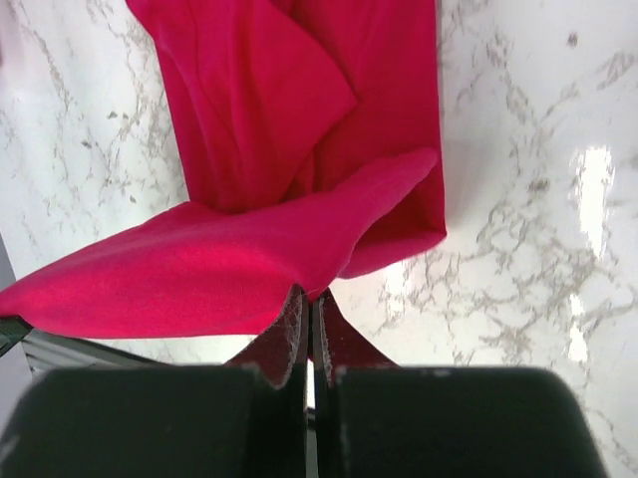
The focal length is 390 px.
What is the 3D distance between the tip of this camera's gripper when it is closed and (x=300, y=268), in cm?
1.3

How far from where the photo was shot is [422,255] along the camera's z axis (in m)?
0.294

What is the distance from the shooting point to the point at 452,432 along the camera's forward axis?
0.031m

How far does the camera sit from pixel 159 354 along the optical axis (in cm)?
50.3

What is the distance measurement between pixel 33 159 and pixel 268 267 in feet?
1.687

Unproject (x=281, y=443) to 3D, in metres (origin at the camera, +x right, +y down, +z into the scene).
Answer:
(-0.005, 0.030, 0.056)

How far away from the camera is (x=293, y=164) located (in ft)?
1.003

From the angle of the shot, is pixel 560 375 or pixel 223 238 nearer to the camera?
pixel 223 238

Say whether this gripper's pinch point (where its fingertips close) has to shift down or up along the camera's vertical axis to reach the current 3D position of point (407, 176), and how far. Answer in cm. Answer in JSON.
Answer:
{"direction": "up", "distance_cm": 5.9}

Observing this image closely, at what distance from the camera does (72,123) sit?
1.476ft

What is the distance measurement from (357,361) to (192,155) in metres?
0.323

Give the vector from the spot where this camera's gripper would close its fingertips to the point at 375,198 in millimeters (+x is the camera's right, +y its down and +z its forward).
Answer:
(32, -42, 56)

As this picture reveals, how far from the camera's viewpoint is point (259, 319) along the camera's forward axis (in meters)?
0.180

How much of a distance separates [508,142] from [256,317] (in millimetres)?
190

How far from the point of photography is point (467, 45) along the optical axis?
240 mm

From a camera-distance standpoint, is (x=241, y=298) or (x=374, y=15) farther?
(x=374, y=15)

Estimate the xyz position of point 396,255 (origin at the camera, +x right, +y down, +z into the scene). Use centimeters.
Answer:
(5.5, 1.1, 27.1)

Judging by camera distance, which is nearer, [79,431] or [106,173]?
[79,431]

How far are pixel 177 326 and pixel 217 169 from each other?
7.09 inches

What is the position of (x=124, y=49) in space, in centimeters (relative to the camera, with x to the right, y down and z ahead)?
(-18.9, -18.7, 37.7)

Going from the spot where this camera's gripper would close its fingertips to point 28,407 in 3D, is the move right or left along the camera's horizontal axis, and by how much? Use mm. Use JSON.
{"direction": "left", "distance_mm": 23}

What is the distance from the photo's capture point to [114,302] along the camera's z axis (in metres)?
0.206

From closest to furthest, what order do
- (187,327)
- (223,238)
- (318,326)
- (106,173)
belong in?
(318,326) → (223,238) → (187,327) → (106,173)

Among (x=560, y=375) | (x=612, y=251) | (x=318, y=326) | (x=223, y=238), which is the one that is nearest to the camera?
(x=318, y=326)

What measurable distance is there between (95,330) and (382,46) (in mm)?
251

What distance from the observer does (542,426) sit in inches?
1.22

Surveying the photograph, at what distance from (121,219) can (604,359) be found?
0.479 meters
